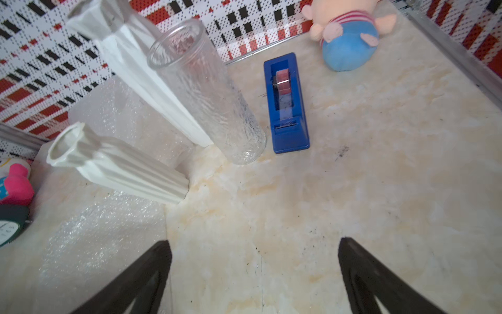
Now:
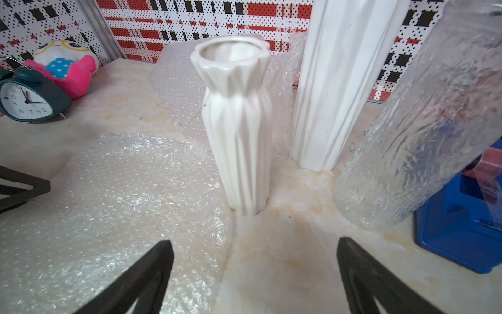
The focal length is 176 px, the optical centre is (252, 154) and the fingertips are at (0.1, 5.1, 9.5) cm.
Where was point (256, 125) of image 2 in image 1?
[113, 165]
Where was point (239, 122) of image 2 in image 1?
[101, 171]
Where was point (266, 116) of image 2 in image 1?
[117, 155]
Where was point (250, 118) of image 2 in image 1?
[105, 164]
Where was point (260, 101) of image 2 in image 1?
[104, 153]
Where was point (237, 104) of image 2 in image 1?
[91, 164]
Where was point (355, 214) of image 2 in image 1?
[240, 158]
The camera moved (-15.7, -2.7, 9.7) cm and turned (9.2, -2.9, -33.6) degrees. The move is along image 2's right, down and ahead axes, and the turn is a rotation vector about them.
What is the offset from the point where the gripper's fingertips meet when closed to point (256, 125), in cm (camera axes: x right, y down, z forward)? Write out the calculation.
Match in image 1: (113, 165)
Lens distortion: small
Corrected for the turn = (113, 165) rotated by (-9.2, 2.9, 33.6) degrees = (137, 118)
Disparity in x = 137 - 256 = -119 px
Pixels from centre = 137 - 252 = -115 px
Depth = (focal length × move right - pixels from centre × move ahead) / disparity = (176 × (-15.7) - (-115) × 9.7) / (-119) = (-2763.2 - (-1115.5)) / (-119) = -1647.7 / (-119) = 13.8 cm
Right of the camera = (x - centre x) × depth / focal length = (256 - 252) × 13.8 / 176 = 0.3 cm
Down from the camera = (y - centre y) × depth / focal length = (125 - 154) × 13.8 / 176 = -2.3 cm
Offset = (right, down, depth) - fingertips = (0.3, -2.3, 13.8) - (0.1, 5.1, 9.5) = (0.2, -7.4, 4.3) cm
Is that point where the fingertips would close? no
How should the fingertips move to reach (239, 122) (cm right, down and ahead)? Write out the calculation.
Match in image 1: (101, 171)
Lens distortion: small
Corrected for the turn = (101, 171) rotated by (-9.2, 2.9, 33.6) degrees = (124, 116)
Disparity in x = 124 - 239 = -115 px
Pixels from centre = 124 - 252 = -128 px
Depth = (focal length × move right - pixels from centre × move ahead) / disparity = (176 × (-15.7) - (-128) × 9.7) / (-115) = (-2763.2 - (-1241.6)) / (-115) = -1521.6 / (-115) = 13.2 cm
Right of the camera = (x - centre x) × depth / focal length = (239 - 252) × 13.2 / 176 = -1.0 cm
Down from the camera = (y - centre y) × depth / focal length = (122 - 154) × 13.2 / 176 = -2.4 cm
Offset = (right, down, depth) - fingertips = (-1.0, -2.4, 13.2) - (0.1, 5.1, 9.5) = (-1.1, -7.5, 3.7) cm
Is that point where the fingertips would close? no
